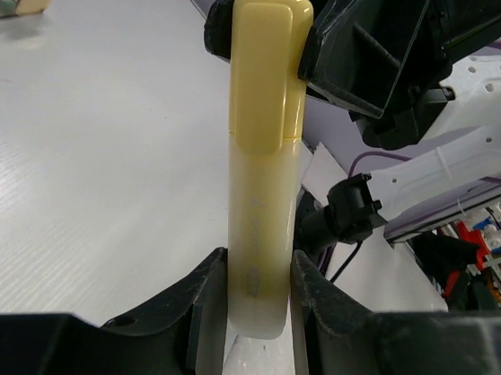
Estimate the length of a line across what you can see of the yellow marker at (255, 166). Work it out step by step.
Real size ≈ 2.3 cm
Endpoints: (230, 165), (297, 168)
Size in the image = sqrt((297 - 230)^2 + (168 - 165)^2) = 67 px
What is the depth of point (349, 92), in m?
0.145
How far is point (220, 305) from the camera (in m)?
0.113
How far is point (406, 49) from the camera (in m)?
0.157
